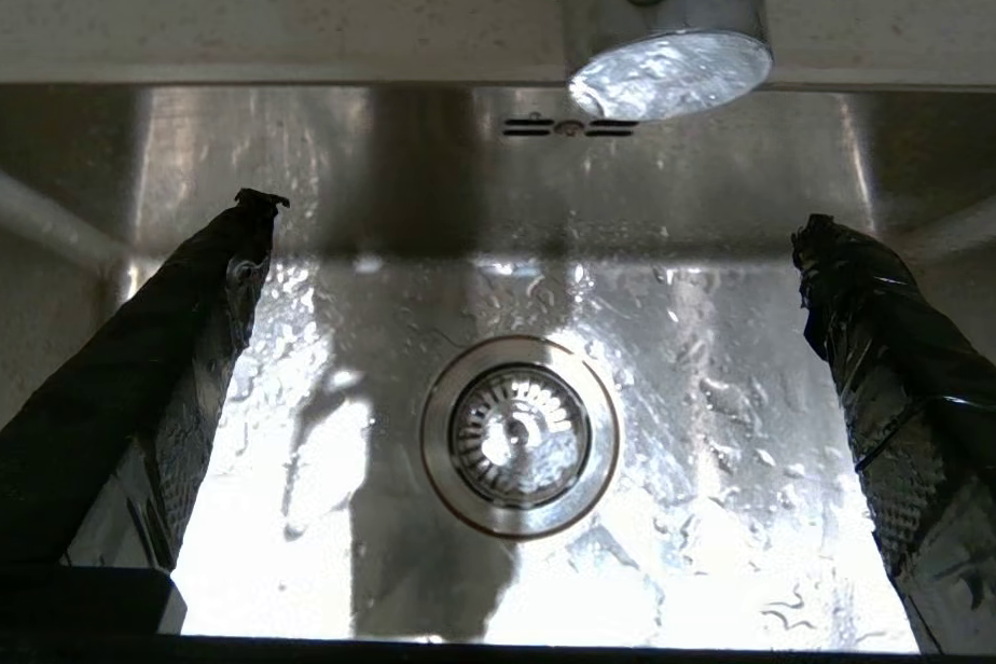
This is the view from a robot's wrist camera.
Q1. Hey, how wide's the drain seen at (x=519, y=423)?
A1. about 4.4 inches

Q2. What is the depth value of the drain seen at (x=519, y=423)?
A2. about 16.2 inches

